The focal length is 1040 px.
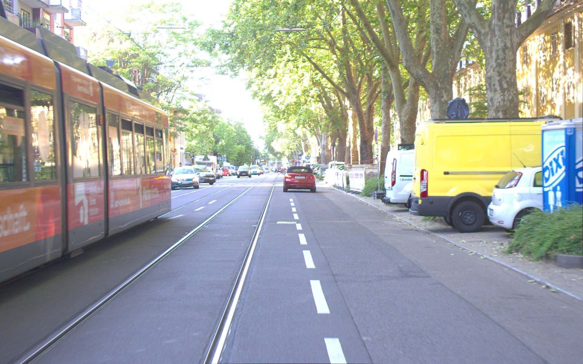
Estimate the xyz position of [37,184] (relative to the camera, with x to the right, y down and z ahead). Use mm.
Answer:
(-2951, 78, 12175)

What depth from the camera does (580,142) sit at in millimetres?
18547

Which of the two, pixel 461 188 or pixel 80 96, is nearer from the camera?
pixel 80 96

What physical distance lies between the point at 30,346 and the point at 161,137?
16.2 meters

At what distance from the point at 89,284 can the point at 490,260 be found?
6.88 metres

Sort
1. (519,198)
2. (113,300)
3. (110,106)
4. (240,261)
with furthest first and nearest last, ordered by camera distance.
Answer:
(519,198) > (110,106) > (240,261) > (113,300)

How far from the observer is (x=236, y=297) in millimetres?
12102

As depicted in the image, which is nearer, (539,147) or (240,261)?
(240,261)

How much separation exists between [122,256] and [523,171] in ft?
27.7

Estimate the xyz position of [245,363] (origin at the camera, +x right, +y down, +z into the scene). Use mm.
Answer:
(-343, 1426, 8069)

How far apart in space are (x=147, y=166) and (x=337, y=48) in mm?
52733

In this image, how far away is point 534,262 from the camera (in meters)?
16.0

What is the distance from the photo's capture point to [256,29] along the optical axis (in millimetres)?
64743

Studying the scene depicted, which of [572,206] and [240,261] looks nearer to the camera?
[240,261]

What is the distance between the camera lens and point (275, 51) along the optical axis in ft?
218

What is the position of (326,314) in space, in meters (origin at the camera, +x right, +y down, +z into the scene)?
(0.38, 1.39, 10.65)

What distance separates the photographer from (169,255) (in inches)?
698

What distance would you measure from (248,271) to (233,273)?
259mm

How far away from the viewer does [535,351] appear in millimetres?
8784

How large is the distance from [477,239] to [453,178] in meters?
2.32

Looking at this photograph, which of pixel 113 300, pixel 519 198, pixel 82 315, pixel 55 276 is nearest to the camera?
pixel 82 315

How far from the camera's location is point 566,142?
18968 mm

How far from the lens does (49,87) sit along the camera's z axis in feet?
43.4
